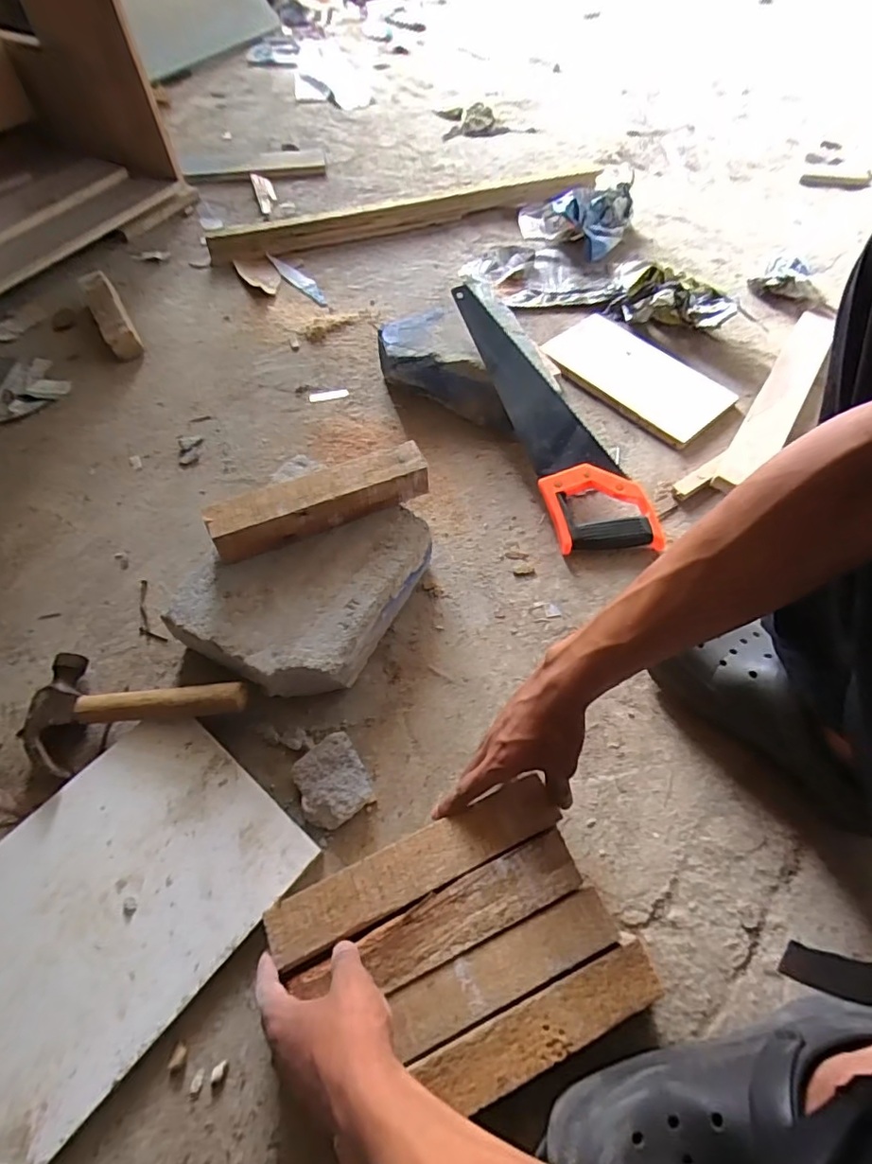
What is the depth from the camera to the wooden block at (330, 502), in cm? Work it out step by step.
Edges: (210, 539), (425, 462)
Real size across the view ~ 24.2 cm
Apparent size = sqrt((425 - 210)**2 + (539 - 462)**2) = 228 px
Focal length ~ 550 px
Distance = focal length * real size / apparent size = 550 * 24.2 / 228 = 58.4 cm
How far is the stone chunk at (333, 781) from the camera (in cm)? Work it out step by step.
Edges: (310, 749), (349, 821)
Real size across the view ~ 7.7 cm
Apparent size = sqrt((349 - 310)**2 + (821 - 749)**2) = 82 px
Distance = focal length * real size / apparent size = 550 * 7.7 / 82 = 51.6 cm
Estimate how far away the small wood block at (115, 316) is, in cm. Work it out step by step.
Edges: (88, 273), (133, 360)
Real size across the view ~ 15.9 cm
Apparent size = sqrt((133 - 88)**2 + (360 - 273)**2) = 98 px
Distance = focal length * real size / apparent size = 550 * 15.9 / 98 = 89.2 cm
